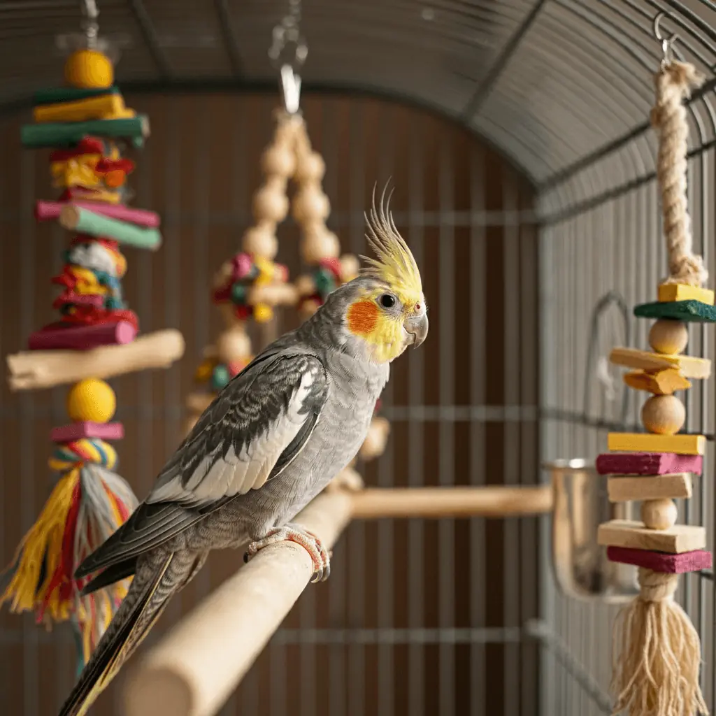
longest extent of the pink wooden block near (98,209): 6.5 cm
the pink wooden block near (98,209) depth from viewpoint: 70.6 cm
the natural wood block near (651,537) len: 5.1 cm
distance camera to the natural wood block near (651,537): 63.1 cm
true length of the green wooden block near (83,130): 6.7 cm
